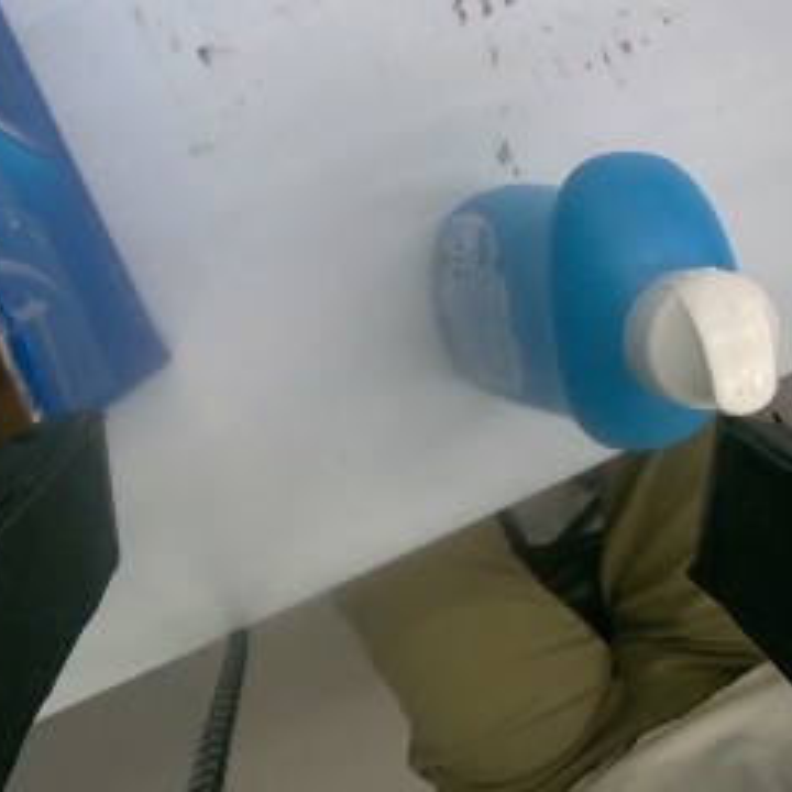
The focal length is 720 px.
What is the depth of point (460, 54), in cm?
33.1
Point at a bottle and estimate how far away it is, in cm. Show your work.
Position in the image: (608, 321)
Opposite edges: (564, 184), (646, 446)
Apparent size = √((646 - 564)² + (446 - 184)²) = 275 px
Actual size ≈ 7.6 cm
Depth = focal length · actual size / apparent size = 720 · 7.6 / 275 = 19.9 cm
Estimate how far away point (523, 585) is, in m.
0.570
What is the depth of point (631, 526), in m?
0.600
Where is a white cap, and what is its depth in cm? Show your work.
Position in the image: (701, 321)
Opposite edges: (701, 268), (701, 407)
Apparent size = 407 - 268 = 139 px
Actual size ≈ 3.3 cm
Depth = focal length · actual size / apparent size = 720 · 3.3 / 139 = 17.1 cm
